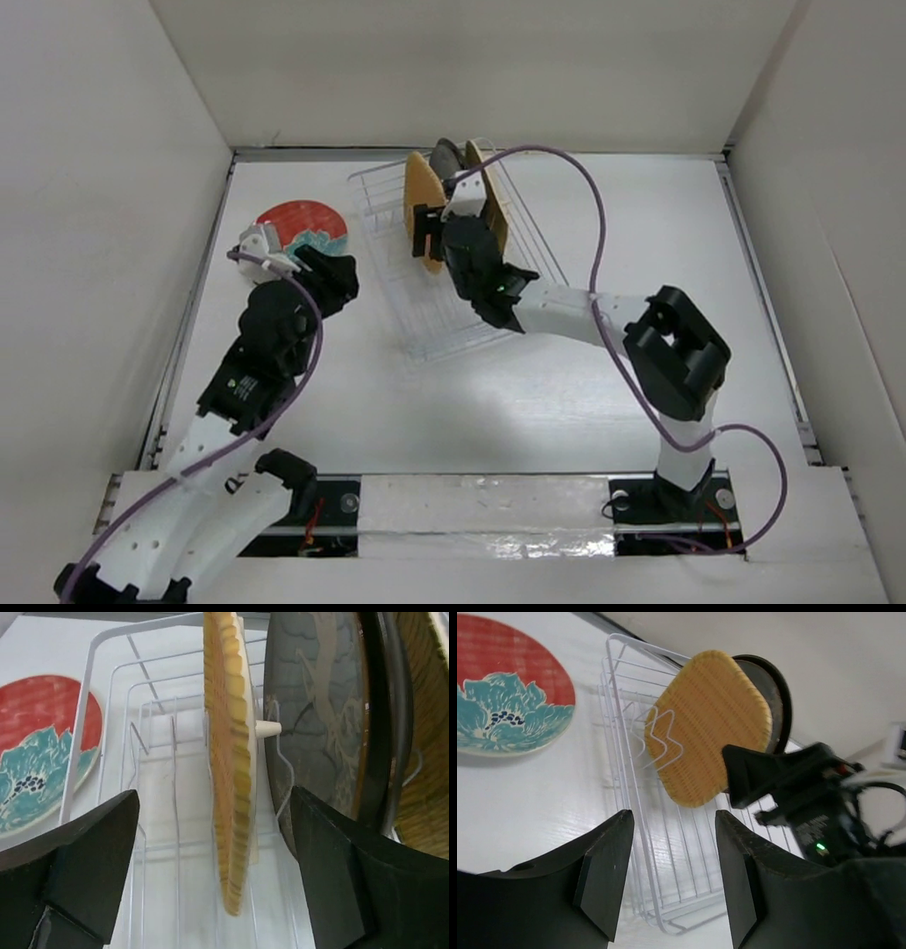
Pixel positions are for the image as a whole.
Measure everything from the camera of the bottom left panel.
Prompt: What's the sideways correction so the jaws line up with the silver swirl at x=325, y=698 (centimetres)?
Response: Should be 6.3 centimetres right.

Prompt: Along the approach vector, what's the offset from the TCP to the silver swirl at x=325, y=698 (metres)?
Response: 0.072 metres.

